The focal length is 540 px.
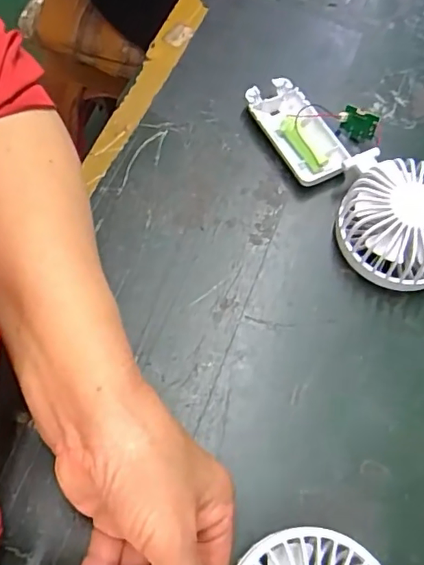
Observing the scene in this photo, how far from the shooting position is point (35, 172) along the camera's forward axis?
0.913 feet

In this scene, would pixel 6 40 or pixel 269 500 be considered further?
pixel 269 500

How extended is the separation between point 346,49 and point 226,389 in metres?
0.30

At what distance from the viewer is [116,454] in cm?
24.1

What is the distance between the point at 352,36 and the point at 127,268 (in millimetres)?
284

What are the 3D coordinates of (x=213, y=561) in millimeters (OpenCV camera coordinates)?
(1, 139, 279)

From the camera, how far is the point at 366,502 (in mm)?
318

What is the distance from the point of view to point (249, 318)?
35.8cm

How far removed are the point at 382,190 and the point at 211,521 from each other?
0.22m

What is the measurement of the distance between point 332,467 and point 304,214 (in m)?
0.17

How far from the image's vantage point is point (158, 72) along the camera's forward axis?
17.30 inches

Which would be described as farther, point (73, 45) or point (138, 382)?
point (73, 45)

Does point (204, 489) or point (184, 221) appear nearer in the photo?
point (204, 489)

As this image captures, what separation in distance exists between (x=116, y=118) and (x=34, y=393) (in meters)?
0.23

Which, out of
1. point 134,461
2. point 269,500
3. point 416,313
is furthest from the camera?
point 416,313

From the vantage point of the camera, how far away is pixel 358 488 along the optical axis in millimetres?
321

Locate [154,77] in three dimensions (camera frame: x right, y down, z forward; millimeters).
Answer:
(-47, -167, 437)

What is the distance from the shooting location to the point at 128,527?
0.778 ft

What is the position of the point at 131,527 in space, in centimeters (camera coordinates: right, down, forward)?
(-3.4, 10.4, 23.7)

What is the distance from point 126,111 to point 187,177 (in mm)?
77

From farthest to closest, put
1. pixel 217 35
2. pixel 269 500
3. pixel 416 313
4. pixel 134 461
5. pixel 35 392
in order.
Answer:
1. pixel 217 35
2. pixel 416 313
3. pixel 269 500
4. pixel 35 392
5. pixel 134 461

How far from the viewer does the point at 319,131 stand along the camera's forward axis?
406 millimetres

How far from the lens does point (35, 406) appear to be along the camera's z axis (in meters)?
0.27
